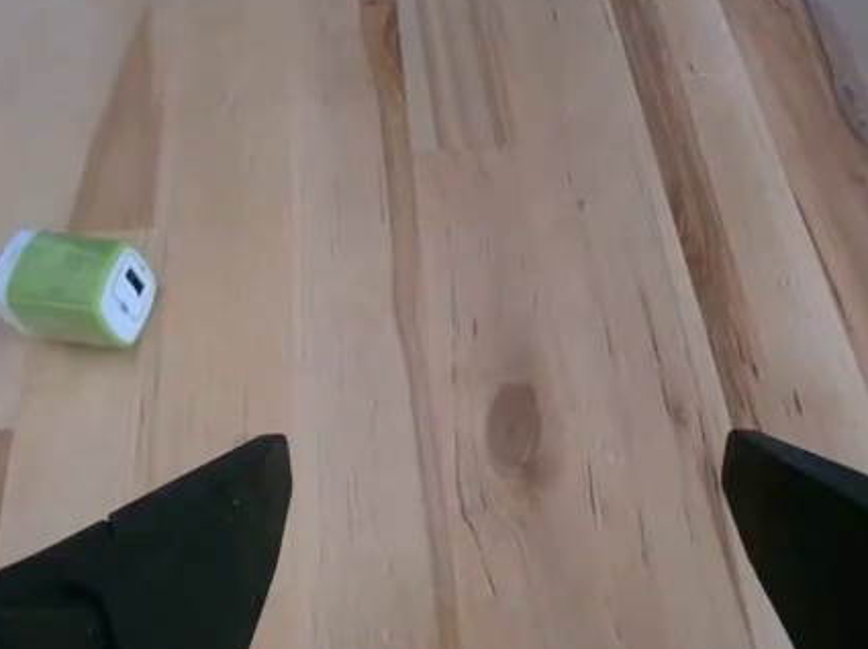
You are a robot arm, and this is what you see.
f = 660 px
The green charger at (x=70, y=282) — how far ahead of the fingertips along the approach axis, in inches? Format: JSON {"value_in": 4}
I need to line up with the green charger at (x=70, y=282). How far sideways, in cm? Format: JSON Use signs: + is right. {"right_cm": -12}
